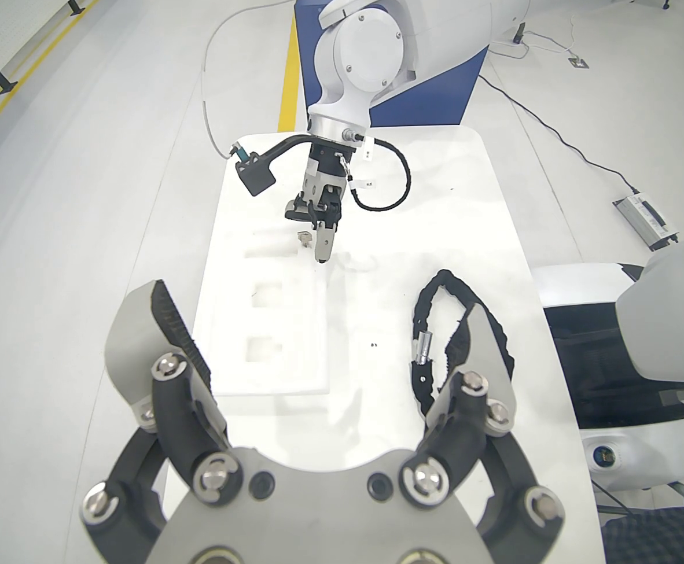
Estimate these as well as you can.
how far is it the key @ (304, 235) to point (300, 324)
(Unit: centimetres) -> Around 16.3 cm
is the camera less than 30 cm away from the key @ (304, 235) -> No
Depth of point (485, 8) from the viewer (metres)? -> Around 0.291 m
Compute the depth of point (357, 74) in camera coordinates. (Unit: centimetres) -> Around 28.9 cm
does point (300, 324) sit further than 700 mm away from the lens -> No
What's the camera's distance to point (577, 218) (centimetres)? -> Around 131.7 cm
